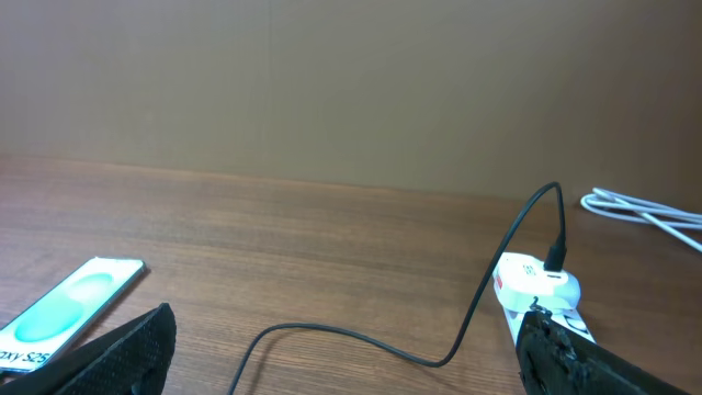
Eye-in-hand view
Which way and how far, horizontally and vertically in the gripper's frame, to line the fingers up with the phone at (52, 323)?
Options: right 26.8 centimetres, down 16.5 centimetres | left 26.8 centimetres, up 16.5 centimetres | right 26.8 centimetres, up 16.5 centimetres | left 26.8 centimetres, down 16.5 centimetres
left 26.8 centimetres, down 16.5 centimetres
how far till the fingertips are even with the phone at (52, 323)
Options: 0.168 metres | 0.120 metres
0.168 metres
